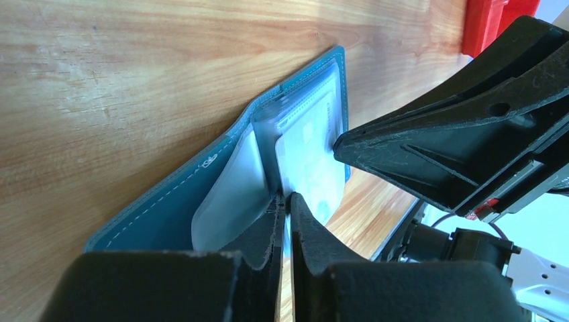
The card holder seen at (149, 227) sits 3 inches from the gripper's fingertips.
